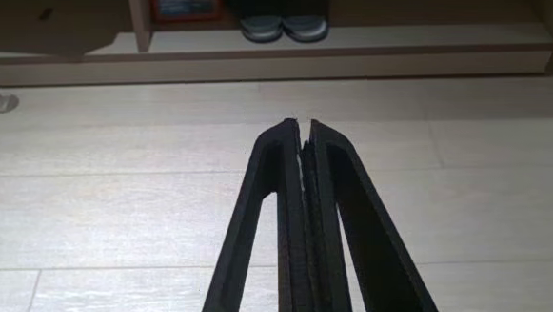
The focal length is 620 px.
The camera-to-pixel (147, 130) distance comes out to 1123 millimeters.
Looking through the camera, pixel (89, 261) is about 907 millimeters away.
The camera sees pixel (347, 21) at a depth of 1251 millimeters.
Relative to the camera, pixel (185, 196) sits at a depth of 1006 millimeters.
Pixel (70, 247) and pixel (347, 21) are 692 millimeters apart.
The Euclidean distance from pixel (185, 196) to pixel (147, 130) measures 184 millimeters.
